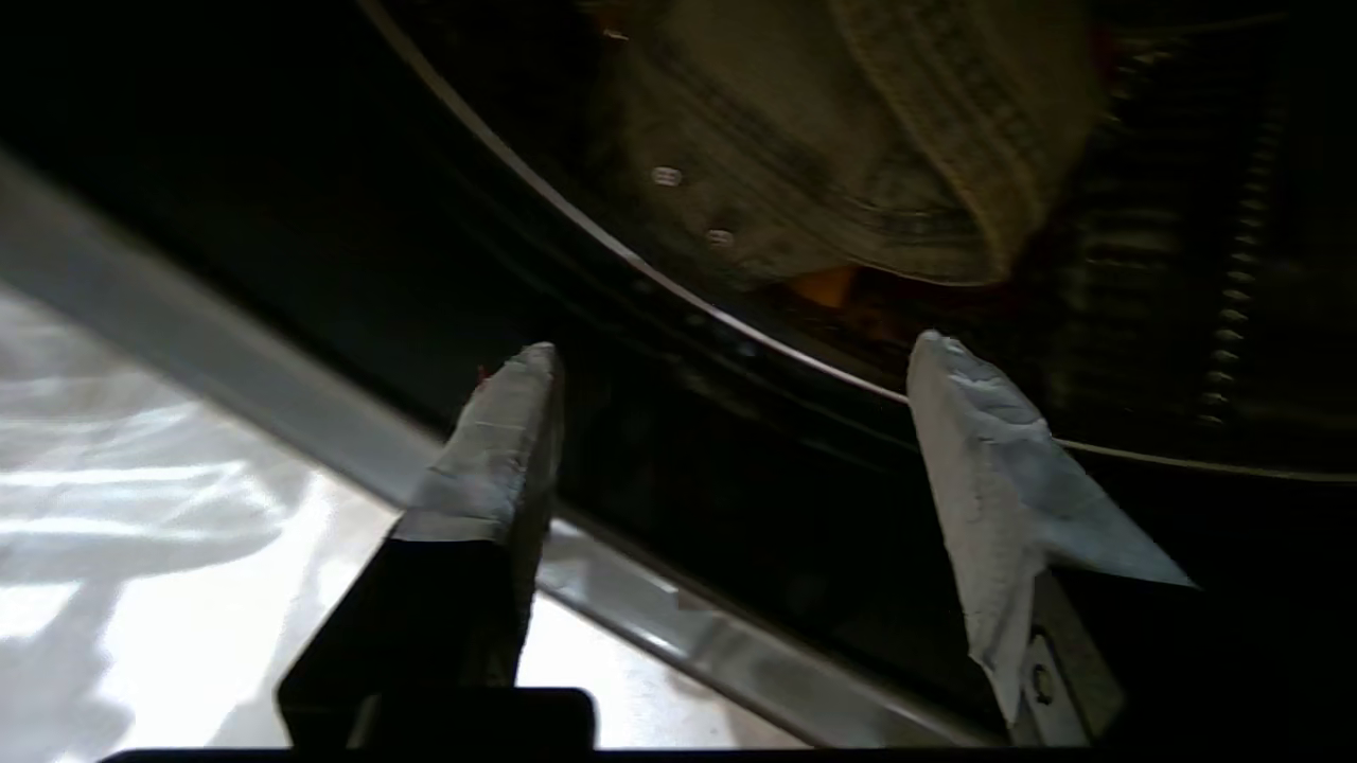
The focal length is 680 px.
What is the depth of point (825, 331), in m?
0.263
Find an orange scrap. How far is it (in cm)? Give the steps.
Location: (826, 285)
Edge pixels: (788, 287), (849, 287)
Span in pixels = 849 - 788 = 61 px
True span ~ 2.5 cm
Depth = focal length * true span / span in pixels = 680 * 2.5 / 61 = 27.9 cm
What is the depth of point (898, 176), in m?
0.205
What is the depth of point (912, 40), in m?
0.163
